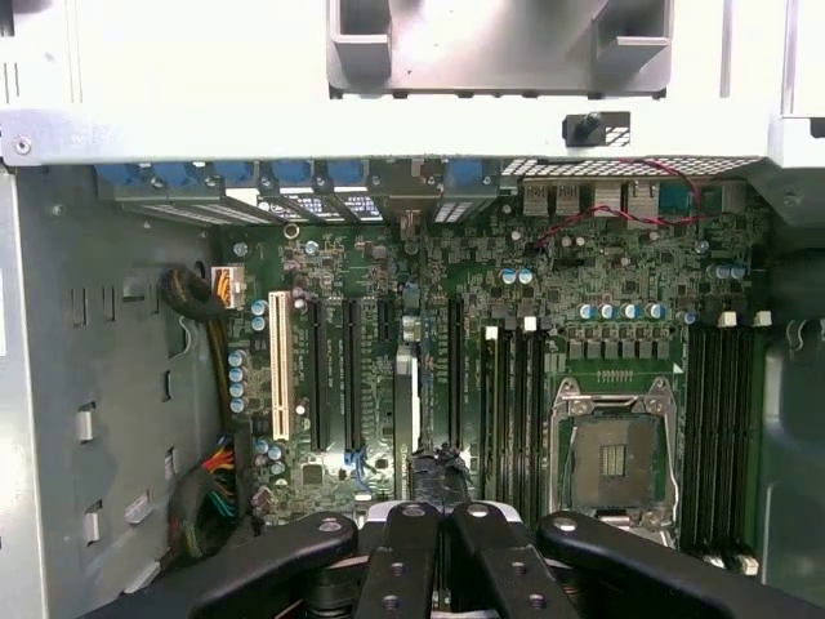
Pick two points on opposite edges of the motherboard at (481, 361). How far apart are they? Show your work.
Real size ≈ 29.3 cm
Edges: (230, 360), (725, 363)
Size in the image = √((725 - 230)² + (363 - 360)²) = 495 px
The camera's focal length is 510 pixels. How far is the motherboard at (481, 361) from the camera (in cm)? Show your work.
Depth = focal length × real size / size in the image = 510 × 29.3 / 495 = 30.2 cm
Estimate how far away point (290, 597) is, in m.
0.09
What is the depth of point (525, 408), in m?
0.30
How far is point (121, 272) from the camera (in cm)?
20.7
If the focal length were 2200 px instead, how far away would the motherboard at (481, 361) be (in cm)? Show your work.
Depth = focal length × real size / size in the image = 2200 × 29.3 / 495 = 130.2 cm
